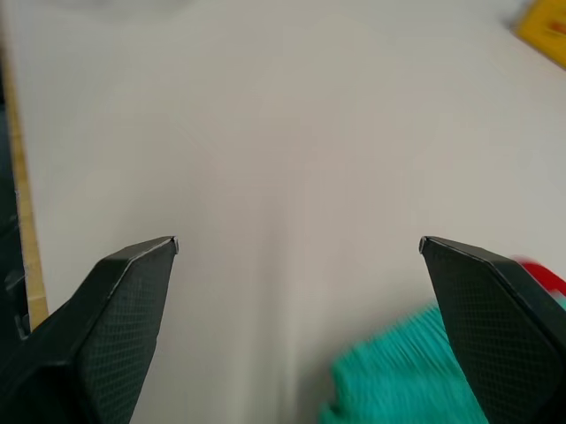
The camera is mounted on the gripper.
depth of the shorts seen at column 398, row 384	0.135 meters.
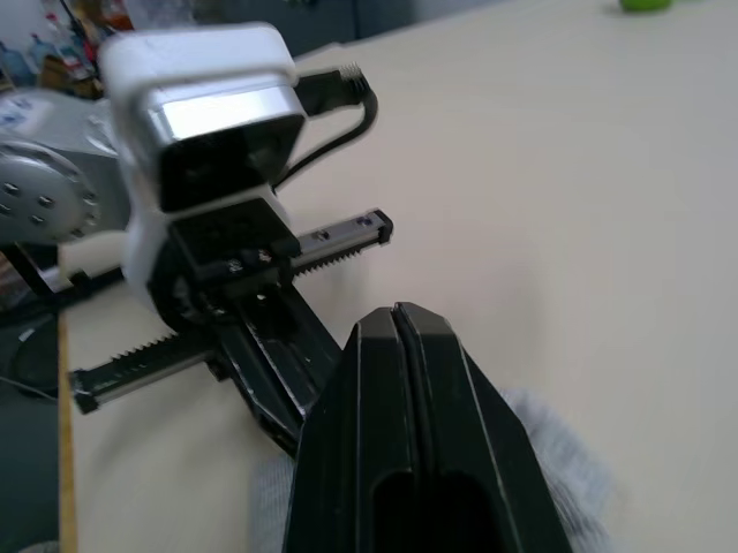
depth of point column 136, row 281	0.150 meters.
